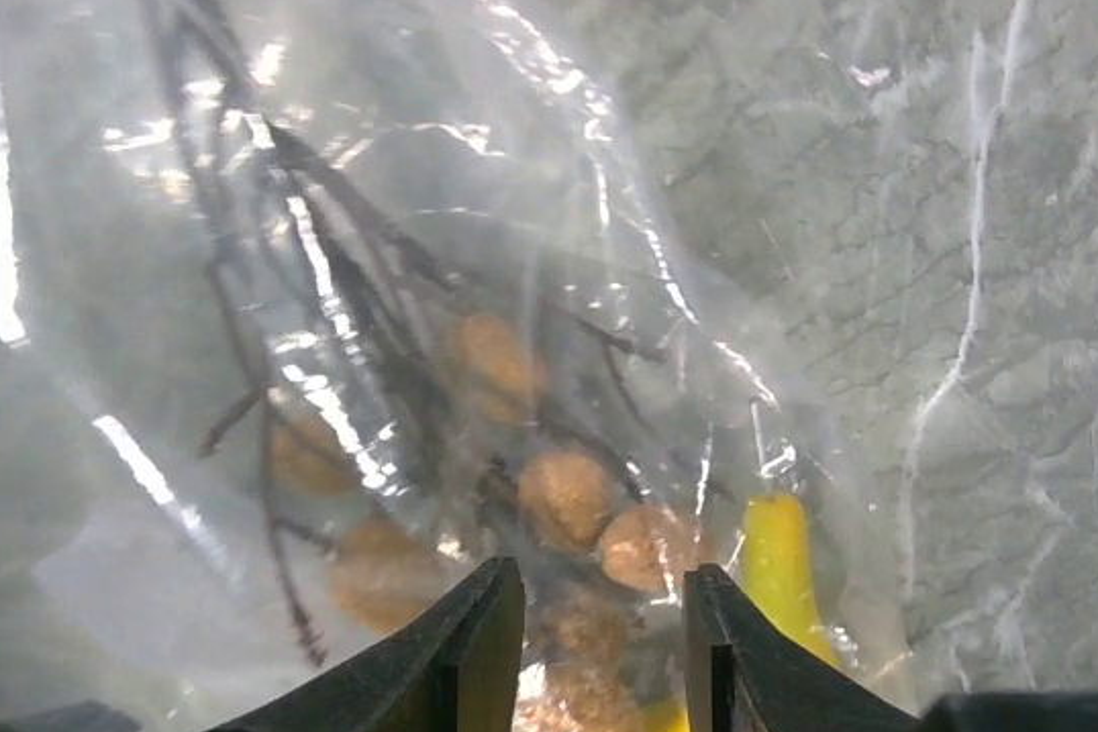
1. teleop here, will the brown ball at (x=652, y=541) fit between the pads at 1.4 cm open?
No
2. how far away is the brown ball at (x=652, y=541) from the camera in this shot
19.5 cm
